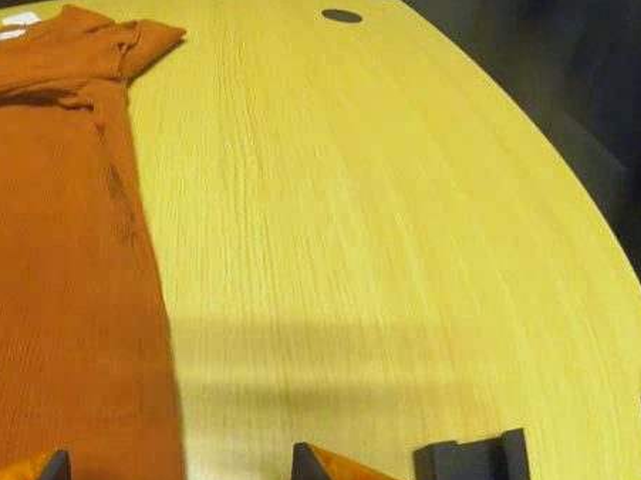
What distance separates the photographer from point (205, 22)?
0.490 meters

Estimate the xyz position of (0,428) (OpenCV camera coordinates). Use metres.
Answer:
(-0.139, 0.099, 0.152)

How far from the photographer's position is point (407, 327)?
0.242 m

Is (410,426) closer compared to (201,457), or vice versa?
(201,457)

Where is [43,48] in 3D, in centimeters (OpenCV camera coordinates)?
(-27.2, -24.1, 37.7)

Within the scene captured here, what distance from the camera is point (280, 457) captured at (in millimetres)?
181

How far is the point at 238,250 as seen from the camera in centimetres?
25.7

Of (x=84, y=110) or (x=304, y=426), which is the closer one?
(x=304, y=426)

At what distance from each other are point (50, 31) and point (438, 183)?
18.42 inches

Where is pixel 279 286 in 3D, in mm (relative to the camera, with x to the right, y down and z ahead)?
(-22, 28, 245)

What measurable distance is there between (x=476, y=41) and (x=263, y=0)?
44.1 cm

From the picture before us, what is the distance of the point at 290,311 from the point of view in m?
0.235

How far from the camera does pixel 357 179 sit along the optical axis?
317 mm

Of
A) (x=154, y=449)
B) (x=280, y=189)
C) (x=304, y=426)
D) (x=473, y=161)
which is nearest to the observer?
(x=154, y=449)

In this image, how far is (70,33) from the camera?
1.344ft

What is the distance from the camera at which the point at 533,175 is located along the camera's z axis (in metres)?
0.370

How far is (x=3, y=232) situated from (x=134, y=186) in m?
0.091

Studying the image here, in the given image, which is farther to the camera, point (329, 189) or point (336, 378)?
point (329, 189)

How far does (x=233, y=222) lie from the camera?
27.1 centimetres

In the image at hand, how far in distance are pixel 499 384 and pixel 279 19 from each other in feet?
1.701

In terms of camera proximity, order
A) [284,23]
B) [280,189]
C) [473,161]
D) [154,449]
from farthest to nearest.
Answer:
1. [284,23]
2. [473,161]
3. [280,189]
4. [154,449]

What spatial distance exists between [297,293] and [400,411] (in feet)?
0.292

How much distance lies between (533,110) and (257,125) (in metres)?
0.837
